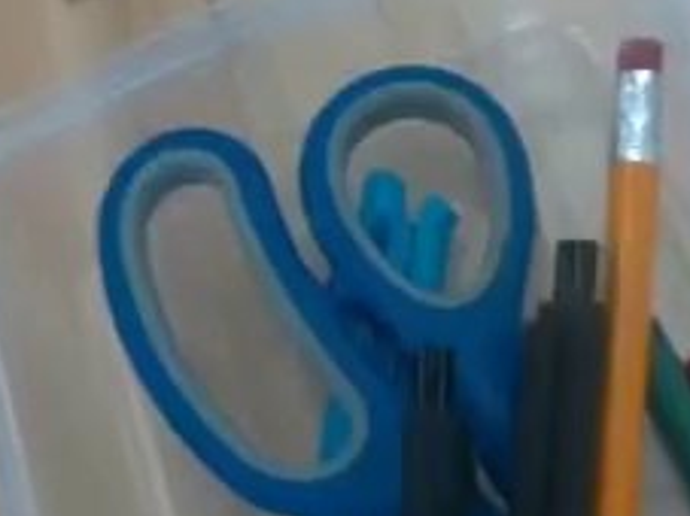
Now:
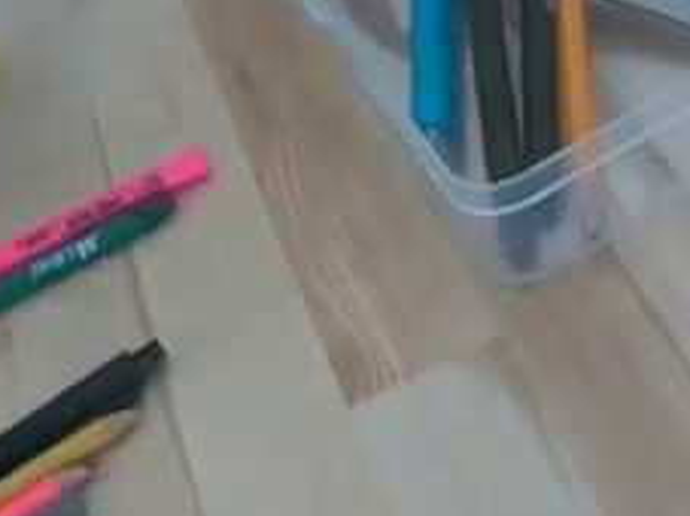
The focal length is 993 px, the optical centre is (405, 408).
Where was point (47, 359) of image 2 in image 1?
out of view
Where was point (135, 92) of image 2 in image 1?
out of view
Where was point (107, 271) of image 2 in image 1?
out of view
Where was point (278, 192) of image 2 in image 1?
out of view
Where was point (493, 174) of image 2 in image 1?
out of view
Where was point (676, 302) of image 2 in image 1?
out of view
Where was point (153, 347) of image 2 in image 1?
out of view
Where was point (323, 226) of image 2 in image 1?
out of view
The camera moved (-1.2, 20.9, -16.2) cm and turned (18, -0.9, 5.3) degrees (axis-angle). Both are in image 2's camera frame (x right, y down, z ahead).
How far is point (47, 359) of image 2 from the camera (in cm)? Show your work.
Same point in image 1: out of view, so can't triangulate
Estimated depth ≈ 29.3 cm
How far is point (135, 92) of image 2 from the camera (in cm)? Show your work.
Same point in image 1: out of view, so can't triangulate
Estimated depth ≈ 34.6 cm
